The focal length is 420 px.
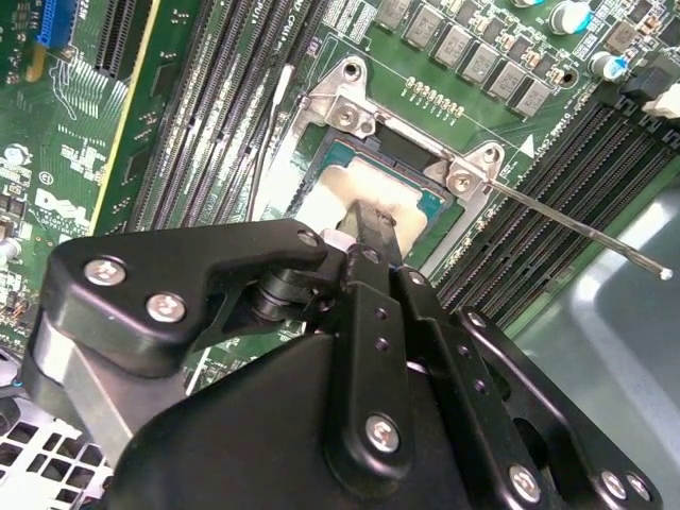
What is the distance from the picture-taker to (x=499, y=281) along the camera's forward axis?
0.174 m

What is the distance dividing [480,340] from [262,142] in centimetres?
9.7

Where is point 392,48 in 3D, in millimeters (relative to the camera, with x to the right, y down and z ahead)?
(17, -65, 133)

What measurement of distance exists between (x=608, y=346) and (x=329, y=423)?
0.432 ft

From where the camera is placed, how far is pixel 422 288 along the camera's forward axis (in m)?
0.123

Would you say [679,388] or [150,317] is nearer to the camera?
[150,317]

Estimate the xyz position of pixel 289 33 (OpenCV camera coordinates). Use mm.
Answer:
(-15, -69, 131)

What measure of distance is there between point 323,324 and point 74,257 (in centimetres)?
5.6

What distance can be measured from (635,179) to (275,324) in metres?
0.138

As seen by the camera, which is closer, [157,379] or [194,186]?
[157,379]

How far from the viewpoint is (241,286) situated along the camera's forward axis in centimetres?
9.9

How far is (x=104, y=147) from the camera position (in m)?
0.152

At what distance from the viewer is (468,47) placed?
12.9 cm

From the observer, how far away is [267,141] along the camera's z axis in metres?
0.149

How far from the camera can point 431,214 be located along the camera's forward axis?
156 millimetres

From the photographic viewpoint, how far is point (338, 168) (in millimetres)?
147

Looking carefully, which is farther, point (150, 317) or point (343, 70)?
point (343, 70)

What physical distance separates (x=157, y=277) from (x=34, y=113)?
11.9 cm

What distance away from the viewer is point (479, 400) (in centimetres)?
8.0

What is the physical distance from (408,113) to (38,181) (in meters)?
0.141

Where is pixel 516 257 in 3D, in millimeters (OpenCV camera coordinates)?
(72, 2, 169)
